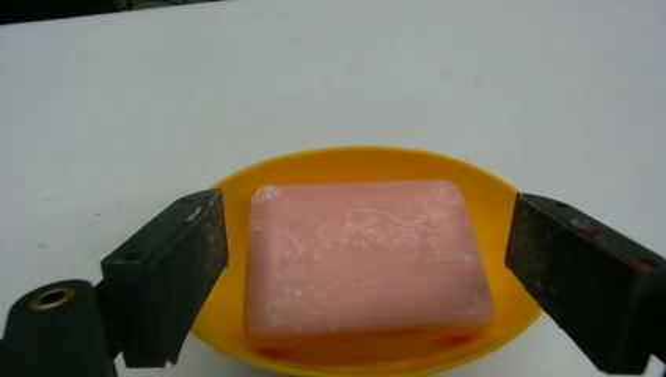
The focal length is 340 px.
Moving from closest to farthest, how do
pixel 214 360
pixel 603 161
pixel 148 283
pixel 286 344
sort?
1. pixel 148 283
2. pixel 286 344
3. pixel 214 360
4. pixel 603 161

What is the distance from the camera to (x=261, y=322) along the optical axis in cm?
9.6

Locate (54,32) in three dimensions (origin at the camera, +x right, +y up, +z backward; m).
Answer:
(-0.194, 0.109, -0.236)

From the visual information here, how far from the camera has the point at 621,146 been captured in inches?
8.01

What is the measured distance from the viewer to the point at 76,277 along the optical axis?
15.5cm

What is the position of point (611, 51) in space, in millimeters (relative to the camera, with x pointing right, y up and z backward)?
(204, 101, -248)

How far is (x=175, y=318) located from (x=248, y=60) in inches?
7.74

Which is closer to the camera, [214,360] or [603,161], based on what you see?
[214,360]

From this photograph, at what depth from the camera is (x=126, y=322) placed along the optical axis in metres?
0.063

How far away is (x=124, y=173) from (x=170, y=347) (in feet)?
0.474

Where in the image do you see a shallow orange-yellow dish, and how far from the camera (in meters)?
(362,161), 0.129 meters

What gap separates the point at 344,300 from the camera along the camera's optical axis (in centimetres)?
9.9

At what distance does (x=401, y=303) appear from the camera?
100mm

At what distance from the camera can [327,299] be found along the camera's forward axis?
99 millimetres

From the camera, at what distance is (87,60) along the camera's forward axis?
0.731ft

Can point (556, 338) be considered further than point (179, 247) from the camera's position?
Yes

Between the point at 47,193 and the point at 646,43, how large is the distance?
1.329 ft

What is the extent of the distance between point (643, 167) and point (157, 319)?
0.833 ft
